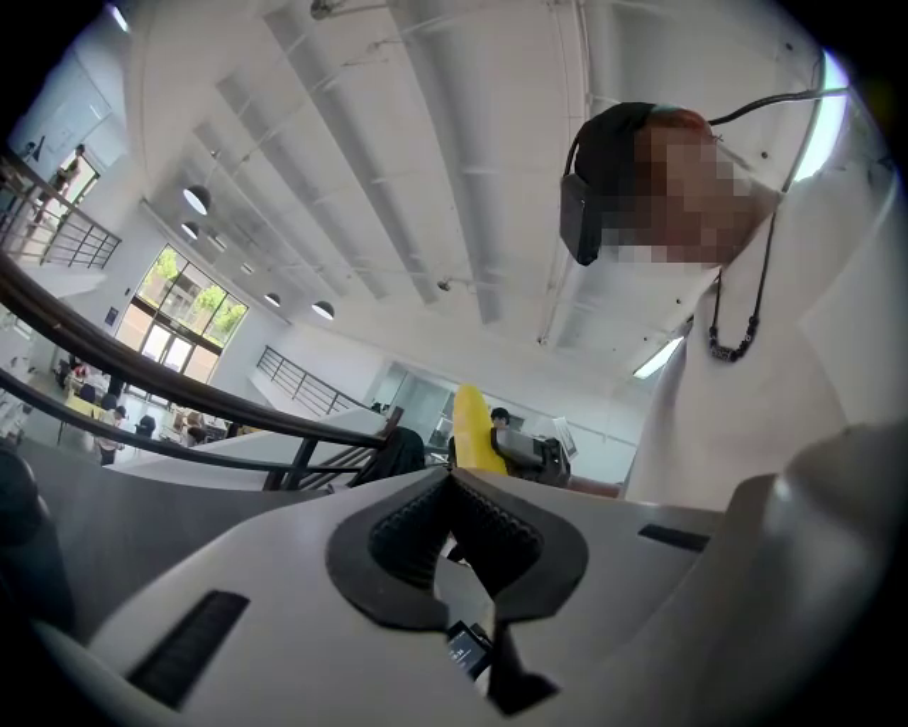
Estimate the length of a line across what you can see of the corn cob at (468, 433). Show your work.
True size: about 4.1 cm
Endpoints: (454, 438), (491, 427)
Apparent size = sqrt((491 - 454)^2 + (438 - 427)^2) = 39 px
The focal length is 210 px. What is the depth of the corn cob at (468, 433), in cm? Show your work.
Distance from the camera = focal length * true size / apparent size = 210 * 4.1 / 39 = 22.1 cm
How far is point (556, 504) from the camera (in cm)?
6.6
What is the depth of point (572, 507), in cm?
6.3
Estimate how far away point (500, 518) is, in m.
0.069
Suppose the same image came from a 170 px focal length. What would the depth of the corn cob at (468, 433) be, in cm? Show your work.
Distance from the camera = focal length * true size / apparent size = 170 * 4.1 / 39 = 17.9 cm
